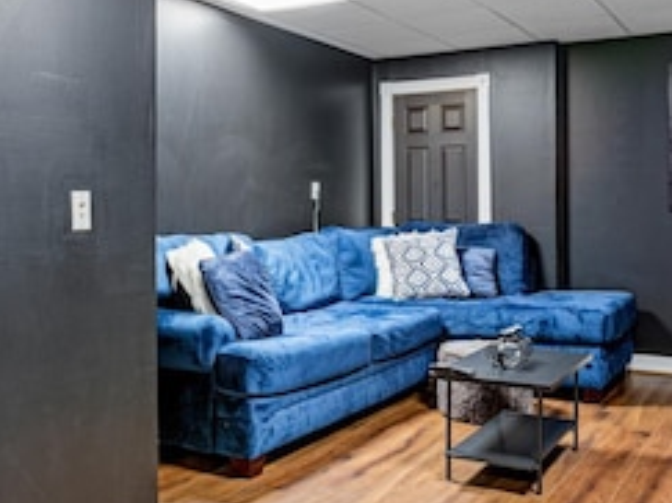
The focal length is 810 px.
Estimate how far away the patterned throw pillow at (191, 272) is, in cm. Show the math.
Edge pixels: (197, 237), (196, 312)
Physical size ≈ 36.4 cm
Size in the image = √((197 - 196)² + (312 - 237)²) = 75 px
Distance = focal length × physical size / size in the image = 810 × 36.4 / 75 = 393.1 cm
